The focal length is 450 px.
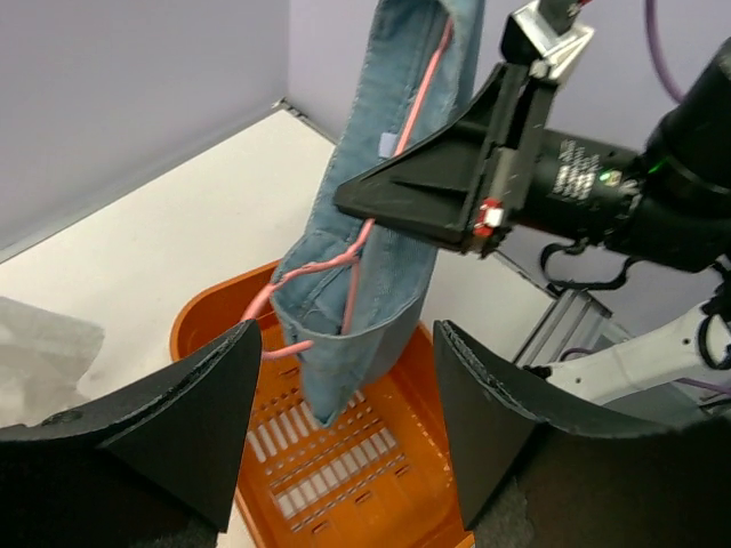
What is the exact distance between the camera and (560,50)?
254 millimetres

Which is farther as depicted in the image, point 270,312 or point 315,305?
point 270,312

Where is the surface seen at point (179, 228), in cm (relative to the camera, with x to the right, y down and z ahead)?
(-32.3, -8.9, 78.9)

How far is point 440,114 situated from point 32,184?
714 millimetres

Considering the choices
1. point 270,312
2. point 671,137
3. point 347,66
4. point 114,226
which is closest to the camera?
point 671,137

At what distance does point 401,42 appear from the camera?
30.0 centimetres

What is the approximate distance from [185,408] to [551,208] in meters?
0.214

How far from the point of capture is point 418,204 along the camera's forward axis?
10.02 inches

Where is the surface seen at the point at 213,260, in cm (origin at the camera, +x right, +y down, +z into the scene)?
(-25.5, -3.1, 76.4)

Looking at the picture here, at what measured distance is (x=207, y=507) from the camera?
0.099 m

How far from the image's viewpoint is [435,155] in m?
0.258

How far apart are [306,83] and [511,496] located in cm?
103.4

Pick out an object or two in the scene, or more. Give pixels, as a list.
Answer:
- pink hanger [351,259]

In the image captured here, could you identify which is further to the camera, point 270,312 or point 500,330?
point 500,330

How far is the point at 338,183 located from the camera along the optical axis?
13.17 inches

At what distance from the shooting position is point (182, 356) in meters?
0.511

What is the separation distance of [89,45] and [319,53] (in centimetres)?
42.3

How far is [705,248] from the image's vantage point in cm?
22.5
